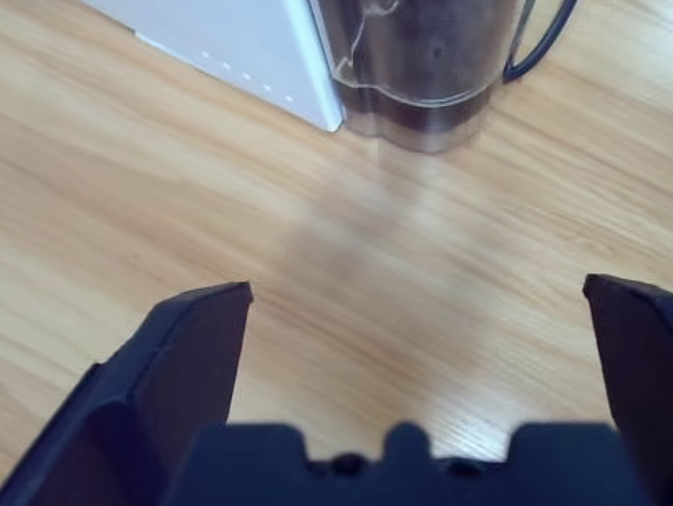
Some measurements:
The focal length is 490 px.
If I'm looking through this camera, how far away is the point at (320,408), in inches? Roughly 9.4 inches.
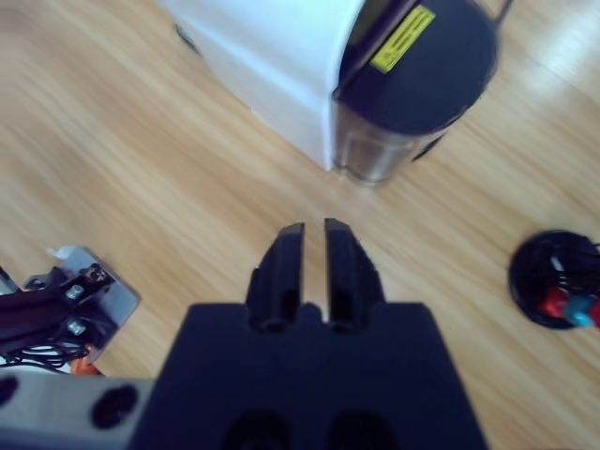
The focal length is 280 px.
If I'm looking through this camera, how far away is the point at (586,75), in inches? Roughly 12.3 inches.
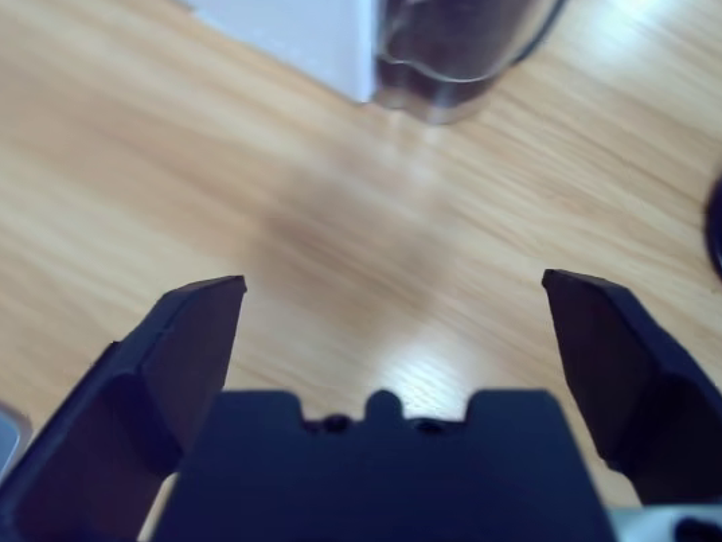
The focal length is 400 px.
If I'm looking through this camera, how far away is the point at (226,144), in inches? Roughly 10.1 inches.
